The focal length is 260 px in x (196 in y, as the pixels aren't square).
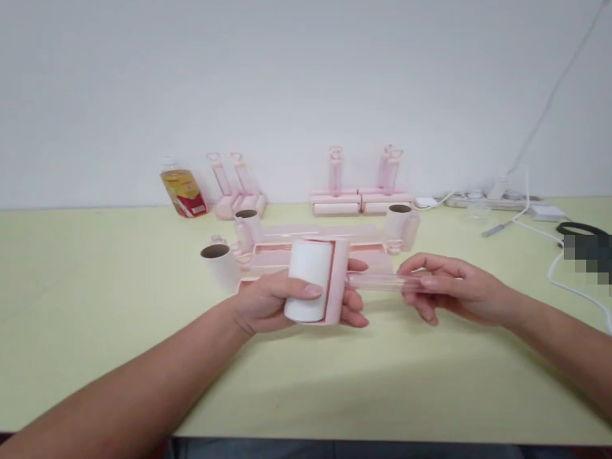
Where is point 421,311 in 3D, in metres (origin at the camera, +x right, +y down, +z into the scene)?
(0.126, 0.117, 0.274)

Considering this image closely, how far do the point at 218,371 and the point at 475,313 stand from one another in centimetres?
27.8

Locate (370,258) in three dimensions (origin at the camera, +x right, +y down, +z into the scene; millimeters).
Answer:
(124, 74, 493)

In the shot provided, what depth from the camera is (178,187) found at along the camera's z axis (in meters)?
0.632

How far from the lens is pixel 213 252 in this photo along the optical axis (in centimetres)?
36.4

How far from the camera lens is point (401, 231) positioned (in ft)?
1.556

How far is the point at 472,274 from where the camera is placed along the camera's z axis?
269mm

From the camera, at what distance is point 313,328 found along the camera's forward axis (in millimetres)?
329

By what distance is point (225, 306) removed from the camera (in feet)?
0.915

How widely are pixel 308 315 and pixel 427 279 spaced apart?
0.127 m

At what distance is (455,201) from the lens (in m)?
0.653

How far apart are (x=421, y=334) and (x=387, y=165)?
0.454 m

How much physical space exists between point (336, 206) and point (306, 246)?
389 millimetres

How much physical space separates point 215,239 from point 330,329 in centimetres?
23.7

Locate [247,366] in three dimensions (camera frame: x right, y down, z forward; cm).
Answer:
(-6.6, 20.7, 29.3)

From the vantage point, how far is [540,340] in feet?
0.810

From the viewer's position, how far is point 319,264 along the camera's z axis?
252 mm
